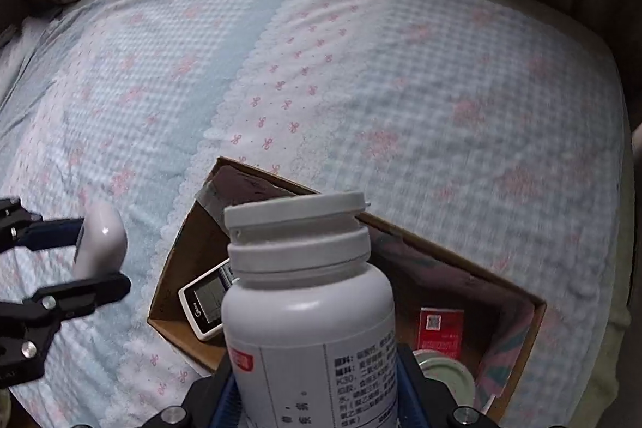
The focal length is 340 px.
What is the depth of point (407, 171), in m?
0.349
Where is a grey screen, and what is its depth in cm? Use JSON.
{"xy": [206, 300], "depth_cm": 30.1}
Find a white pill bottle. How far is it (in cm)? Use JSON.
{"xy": [310, 373], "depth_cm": 8.1}
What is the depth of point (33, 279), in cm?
44.3
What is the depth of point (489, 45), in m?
0.353
